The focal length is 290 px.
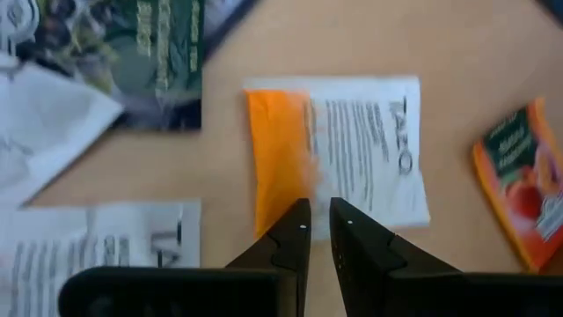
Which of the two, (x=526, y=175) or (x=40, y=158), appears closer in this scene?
(x=40, y=158)

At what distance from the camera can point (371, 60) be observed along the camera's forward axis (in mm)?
133

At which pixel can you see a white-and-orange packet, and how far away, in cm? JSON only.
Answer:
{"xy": [352, 151], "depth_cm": 12.2}

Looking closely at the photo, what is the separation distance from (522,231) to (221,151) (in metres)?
0.16

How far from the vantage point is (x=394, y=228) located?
0.412 feet

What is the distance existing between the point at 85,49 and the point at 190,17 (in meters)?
0.04

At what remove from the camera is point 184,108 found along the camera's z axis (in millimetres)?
100

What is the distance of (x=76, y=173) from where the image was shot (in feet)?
0.30

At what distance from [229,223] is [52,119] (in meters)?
0.07

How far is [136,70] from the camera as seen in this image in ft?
0.31

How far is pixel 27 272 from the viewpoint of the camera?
8.3 centimetres

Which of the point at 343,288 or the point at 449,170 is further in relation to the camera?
the point at 449,170

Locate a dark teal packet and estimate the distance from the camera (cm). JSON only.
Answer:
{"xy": [149, 61], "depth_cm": 9.5}

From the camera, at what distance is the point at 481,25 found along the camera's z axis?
16.0 centimetres

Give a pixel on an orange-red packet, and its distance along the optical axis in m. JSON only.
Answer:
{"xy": [524, 194], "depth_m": 0.149}

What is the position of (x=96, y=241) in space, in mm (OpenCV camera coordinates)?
(-59, 25, 89)

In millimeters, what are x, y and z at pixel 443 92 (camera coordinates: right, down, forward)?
(82, -36, 145)

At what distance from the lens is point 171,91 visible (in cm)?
9.8

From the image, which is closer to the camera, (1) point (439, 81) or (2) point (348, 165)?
(2) point (348, 165)
